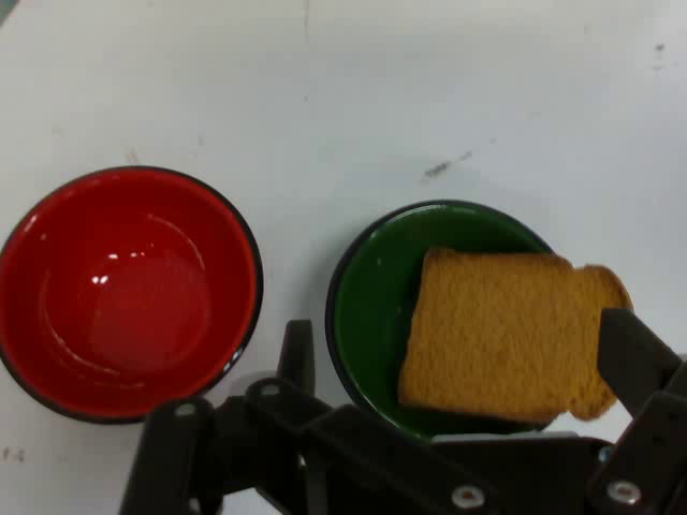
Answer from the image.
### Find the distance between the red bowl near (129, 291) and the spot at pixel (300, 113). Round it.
18 cm

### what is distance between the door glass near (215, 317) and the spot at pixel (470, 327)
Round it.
I'd need a view that shows the door glass, and this one doesn't.

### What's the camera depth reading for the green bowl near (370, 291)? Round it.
41 cm

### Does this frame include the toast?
yes

